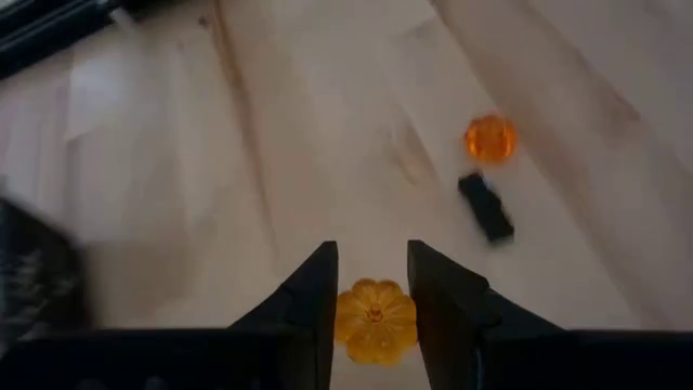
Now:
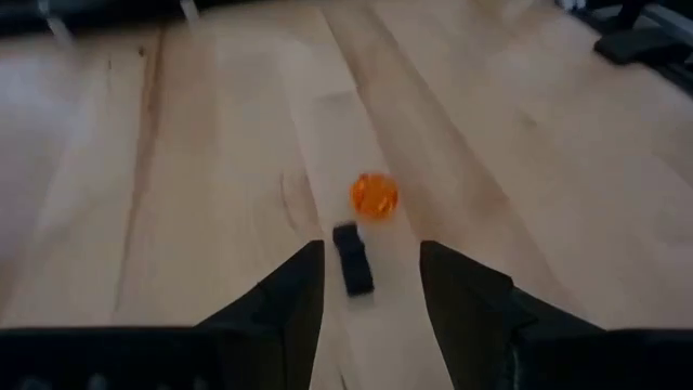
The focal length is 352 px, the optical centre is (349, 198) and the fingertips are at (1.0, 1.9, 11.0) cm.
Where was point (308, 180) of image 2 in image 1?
[414, 131]
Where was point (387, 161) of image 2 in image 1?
[491, 95]
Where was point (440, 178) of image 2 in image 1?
[557, 104]
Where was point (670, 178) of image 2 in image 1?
out of view
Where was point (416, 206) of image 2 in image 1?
[536, 141]
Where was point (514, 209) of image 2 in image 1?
[652, 126]
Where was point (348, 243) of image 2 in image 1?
[479, 194]
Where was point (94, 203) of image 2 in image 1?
[223, 187]
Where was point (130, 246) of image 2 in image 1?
[269, 222]
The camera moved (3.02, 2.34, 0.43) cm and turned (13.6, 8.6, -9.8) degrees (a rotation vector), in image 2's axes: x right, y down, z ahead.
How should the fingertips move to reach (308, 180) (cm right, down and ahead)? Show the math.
Same point in image 1: (414, 131)
Lens distortion: small
Without the rotation = (414, 131) rotated by (-13.6, -8.6, 9.8) degrees = (363, 223)
Disparity in x = 363 − 308 = 55 px
Pixels from centre = 363 − 349 = 14 px
Depth = (focal length × move right − pixels from centre × move ahead) / disparity = (352 × 3.02 − 14 × 0.43) / 55 = (1063.04 − 6.02) / 55 = 1057.02 / 55 = 19.2 cm
Right of the camera = (x − centre x) × depth / focal length = (308 − 349) × 19.2 / 352 = -2.2 cm
Down from the camera = (y − centre y) × depth / focal length = (180 − 198) × 19.2 / 352 = -1.0 cm
From the fingertips = (right, down, depth) − fingertips = (-2.2, -1.0, 19.2) − (1.0, 1.9, 11.0) = (-3.2, -2.9, 8.2) cm
Between the fingers? no
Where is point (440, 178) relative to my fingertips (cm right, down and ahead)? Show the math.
Same point in image 1: (557, 104)
Lens distortion: small
Without the rotation = (557, 104) rotated by (-13.6, -8.6, 9.8) degrees = (492, 222)
Disparity in x = 492 − 440 = 52 px
Pixels from centre = 492 − 349 = 143 px
Depth = (focal length × move right − pixels from centre × move ahead) / disparity = (352 × 3.02 − 143 × 0.43) / 52 = (1063.04 − 61.49) / 52 = 1001.55 / 52 = 19.3 cm
Right of the camera = (x − centre x) × depth / focal length = (440 − 349) × 19.3 / 352 = 5.0 cm
Down from the camera = (y − centre y) × depth / focal length = (178 − 198) × 19.3 / 352 = -1.1 cm
From the fingertips = (right, down, depth) − fingertips = (5.0, -1.1, 19.3) − (1.0, 1.9, 11.0) = (4.0, -3.0, 8.3) cm
Between the fingers? no
